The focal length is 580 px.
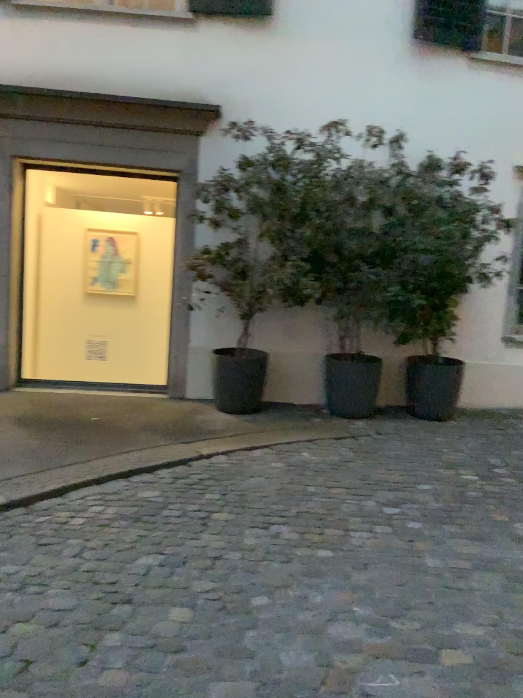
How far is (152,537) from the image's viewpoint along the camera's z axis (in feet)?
9.20

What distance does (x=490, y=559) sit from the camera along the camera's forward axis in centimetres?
268

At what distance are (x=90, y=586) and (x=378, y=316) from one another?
3329 mm

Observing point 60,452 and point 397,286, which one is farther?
point 397,286

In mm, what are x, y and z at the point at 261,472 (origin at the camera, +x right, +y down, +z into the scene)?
(7, 853, 3781)

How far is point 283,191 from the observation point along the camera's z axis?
15.4 ft

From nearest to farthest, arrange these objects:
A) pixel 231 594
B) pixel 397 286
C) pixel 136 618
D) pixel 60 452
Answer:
pixel 136 618 < pixel 231 594 < pixel 60 452 < pixel 397 286

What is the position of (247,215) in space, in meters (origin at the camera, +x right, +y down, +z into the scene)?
(-0.10, -1.04, 4.79)

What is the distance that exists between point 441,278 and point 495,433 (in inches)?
54.3

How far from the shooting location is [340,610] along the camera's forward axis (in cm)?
223

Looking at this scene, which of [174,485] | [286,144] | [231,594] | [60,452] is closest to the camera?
[231,594]

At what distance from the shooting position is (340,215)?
15.8 feet

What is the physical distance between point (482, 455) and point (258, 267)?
229cm

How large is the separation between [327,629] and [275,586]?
13.4 inches

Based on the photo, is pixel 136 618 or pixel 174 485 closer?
pixel 136 618

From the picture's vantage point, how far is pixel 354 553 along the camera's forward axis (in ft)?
8.84

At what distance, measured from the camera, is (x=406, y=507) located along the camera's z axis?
326 centimetres

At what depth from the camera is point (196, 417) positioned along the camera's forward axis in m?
4.93

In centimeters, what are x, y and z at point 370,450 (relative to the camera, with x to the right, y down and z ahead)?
(82, 81, 432)

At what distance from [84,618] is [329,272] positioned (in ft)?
10.9

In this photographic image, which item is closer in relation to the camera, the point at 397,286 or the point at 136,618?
the point at 136,618

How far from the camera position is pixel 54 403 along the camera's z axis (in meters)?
4.97

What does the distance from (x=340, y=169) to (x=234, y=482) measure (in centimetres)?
260
